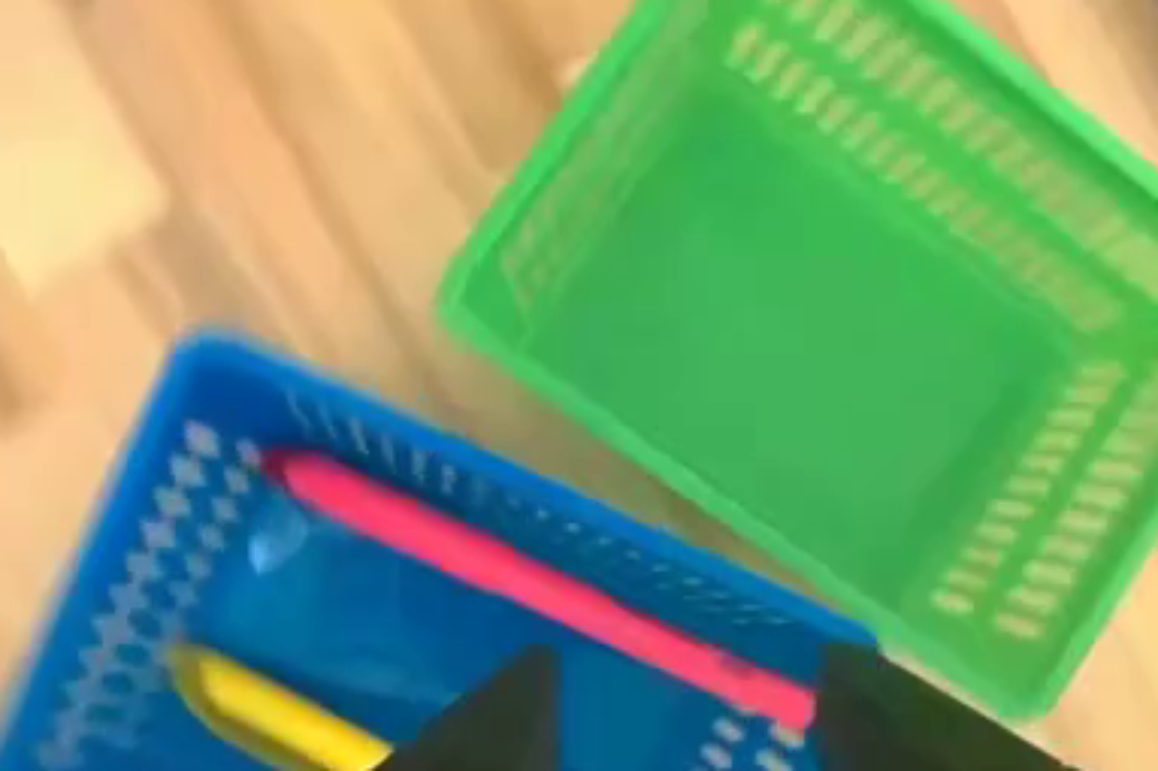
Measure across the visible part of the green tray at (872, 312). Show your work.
Physical span ~ 11.3 cm
Edge pixels: (722, 522), (1040, 80)
Apparent span = sqrt((1040 - 722)**2 + (522 - 80)**2) = 545 px
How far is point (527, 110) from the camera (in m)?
0.244
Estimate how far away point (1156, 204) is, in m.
0.208
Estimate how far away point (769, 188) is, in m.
0.253
